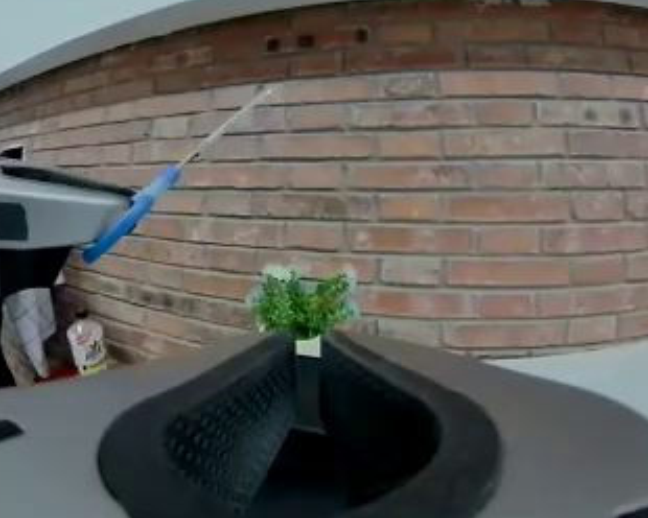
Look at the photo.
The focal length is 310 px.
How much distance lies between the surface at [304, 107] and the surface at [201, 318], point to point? 533 millimetres
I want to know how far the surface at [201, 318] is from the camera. 727 millimetres
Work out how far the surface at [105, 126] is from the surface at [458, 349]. 1034 millimetres
